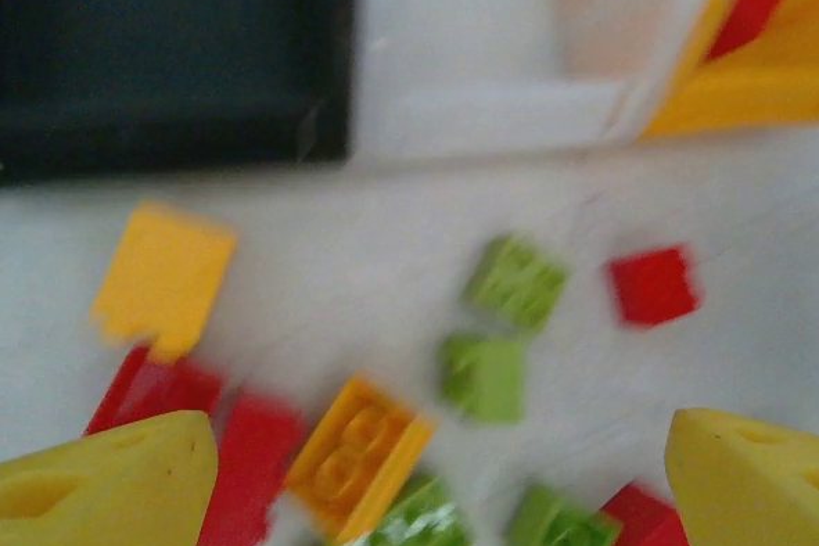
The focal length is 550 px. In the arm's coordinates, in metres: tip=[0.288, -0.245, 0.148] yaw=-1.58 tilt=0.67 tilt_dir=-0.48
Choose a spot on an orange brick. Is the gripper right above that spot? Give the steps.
Orange brick: pixel (358, 453)
Going straight down, the gripper lands at: (326, 364)
Gap right in the picture ≈ 0.008 m
Gap up in the picture ≈ -0.029 m
Picture right, in the arm's axes = (cos(yaw), sin(yaw)) = (cos(-1.58), sin(-1.58)) = (-0.009, -1.000)
Picture up, in the arm's axes = (-sin(yaw), cos(yaw)) = (1.000, -0.009)
Move = gap right * picture right + gap up * picture up = 0.008 * (-0.009, -1.000) + (-0.029) * (1.000, -0.009) = (-0.029, -0.008) m
New position = tip + move = (0.288, -0.245) + (-0.029, -0.008) = (0.259, -0.253) m
Distance to move = sqrt((-0.029)^2 + (-0.008)^2) = 0.030 m
Lined up (within 0.02 m)? 0.030 >= 0.02, so no
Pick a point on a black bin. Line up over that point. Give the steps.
Black bin: pixel (166, 24)
Going straight down, the gripper lands at: (326, 364)
Gap right in the picture ≈ -0.063 m
Gap up in the picture ≈ 0.127 m
Picture right, in the arm's axes = (cos(yaw), sin(yaw)) = (cos(-1.58), sin(-1.58)) = (-0.009, -1.000)
Picture up, in the arm's axes = (-sin(yaw), cos(yaw)) = (1.000, -0.009)
Move = gap right * picture right + gap up * picture up = -0.063 * (-0.009, -1.000) + 0.127 * (1.000, -0.009) = (0.128, 0.062) m
New position = tip + move = (0.288, -0.245) + (0.128, 0.062) = (0.416, -0.183) m
Distance to move = sqrt(0.128^2 + 0.062^2) = 0.142 m
Already lined up (within 0.02 m)? 0.142 >= 0.02, so no
